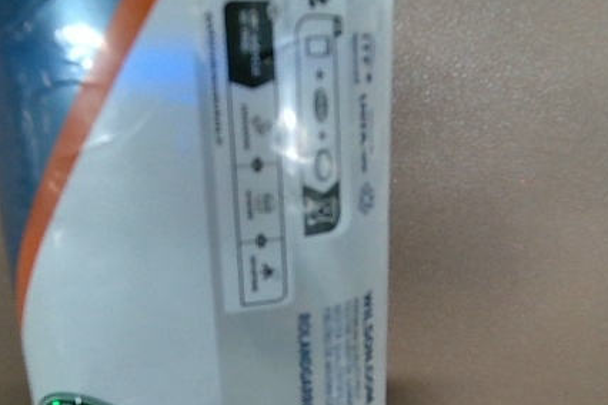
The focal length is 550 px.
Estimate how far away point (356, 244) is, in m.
0.088
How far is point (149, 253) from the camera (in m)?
0.079
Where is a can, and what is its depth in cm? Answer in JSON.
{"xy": [181, 73], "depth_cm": 7.4}
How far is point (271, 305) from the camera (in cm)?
8.4
